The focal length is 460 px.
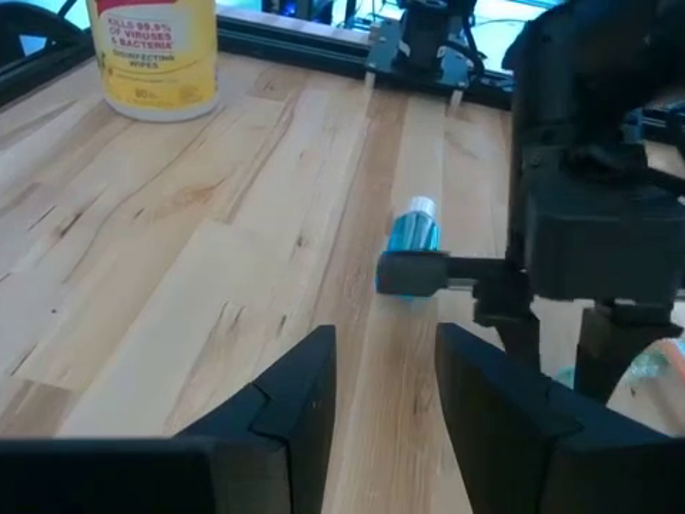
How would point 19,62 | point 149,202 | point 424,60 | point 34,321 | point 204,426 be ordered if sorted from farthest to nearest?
point 424,60, point 19,62, point 149,202, point 34,321, point 204,426

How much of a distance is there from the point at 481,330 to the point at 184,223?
0.711 feet

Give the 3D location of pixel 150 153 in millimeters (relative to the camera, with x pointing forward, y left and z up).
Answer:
(392, 162, 87)

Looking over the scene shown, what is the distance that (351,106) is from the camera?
0.513m

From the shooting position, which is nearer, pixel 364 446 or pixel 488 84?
pixel 364 446

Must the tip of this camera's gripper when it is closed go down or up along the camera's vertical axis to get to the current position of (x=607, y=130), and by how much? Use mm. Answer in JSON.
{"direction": "up", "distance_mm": 74}

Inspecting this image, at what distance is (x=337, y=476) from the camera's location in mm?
214

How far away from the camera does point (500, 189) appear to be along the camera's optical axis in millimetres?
425

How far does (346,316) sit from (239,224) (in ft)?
0.363

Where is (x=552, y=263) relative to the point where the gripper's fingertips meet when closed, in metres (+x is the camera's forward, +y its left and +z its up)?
(0.049, -0.061, 0.018)

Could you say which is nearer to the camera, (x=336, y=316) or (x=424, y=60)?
(x=336, y=316)

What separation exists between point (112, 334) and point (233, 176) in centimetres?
17.3

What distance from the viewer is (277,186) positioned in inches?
15.02

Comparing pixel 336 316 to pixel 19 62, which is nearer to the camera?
pixel 336 316

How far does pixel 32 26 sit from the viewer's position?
1.585ft

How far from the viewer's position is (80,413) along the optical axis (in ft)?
0.722

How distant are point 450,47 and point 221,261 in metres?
0.408

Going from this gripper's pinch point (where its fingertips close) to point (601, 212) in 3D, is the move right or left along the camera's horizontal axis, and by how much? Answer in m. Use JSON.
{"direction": "right", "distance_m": 0.075}

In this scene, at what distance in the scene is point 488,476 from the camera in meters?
0.076

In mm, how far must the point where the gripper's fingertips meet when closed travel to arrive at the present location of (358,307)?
186

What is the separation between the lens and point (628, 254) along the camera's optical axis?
0.497ft

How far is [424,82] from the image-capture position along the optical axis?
0.547 m

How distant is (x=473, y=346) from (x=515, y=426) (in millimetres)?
25

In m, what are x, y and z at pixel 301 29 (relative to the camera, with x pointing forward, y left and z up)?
(0.642, 0.056, 0.316)

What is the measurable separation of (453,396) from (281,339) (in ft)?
0.613

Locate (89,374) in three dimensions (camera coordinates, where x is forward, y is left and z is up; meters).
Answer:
(0.235, 0.129, -0.060)

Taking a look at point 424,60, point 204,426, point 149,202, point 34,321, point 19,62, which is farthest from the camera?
point 424,60
